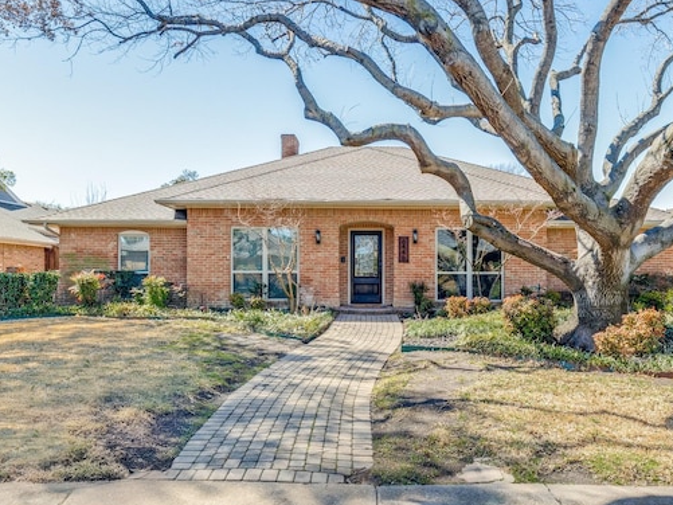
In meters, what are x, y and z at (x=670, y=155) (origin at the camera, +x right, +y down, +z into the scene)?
(4.66, -1.36, 6.29)

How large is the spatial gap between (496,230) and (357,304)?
22.7 ft

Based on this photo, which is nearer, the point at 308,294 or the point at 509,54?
the point at 509,54

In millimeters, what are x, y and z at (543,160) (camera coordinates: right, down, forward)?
(2782, -1234, 6143)

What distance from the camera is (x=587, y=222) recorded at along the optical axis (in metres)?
6.85

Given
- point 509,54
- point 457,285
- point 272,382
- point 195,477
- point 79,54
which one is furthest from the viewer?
point 457,285

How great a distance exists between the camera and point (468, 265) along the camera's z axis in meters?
13.0

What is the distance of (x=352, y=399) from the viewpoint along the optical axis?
574 centimetres

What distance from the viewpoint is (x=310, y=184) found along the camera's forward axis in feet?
46.3

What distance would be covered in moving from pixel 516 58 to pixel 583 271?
17.8 feet

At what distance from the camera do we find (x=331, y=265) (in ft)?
43.5

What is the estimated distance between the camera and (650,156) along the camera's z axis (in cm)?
677

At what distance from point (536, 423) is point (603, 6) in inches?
323

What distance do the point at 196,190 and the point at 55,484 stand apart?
11.6 m

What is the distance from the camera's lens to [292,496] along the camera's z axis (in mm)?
3339

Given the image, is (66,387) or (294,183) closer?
(66,387)

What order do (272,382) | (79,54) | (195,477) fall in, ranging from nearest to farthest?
(195,477) → (272,382) → (79,54)

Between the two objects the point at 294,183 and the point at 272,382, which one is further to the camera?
the point at 294,183

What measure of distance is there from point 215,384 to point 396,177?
9934 mm

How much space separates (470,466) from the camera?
147 inches

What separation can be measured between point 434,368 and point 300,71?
538 cm

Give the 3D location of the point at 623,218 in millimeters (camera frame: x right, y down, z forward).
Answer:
(4495, -535, 7062)

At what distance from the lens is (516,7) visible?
10188mm
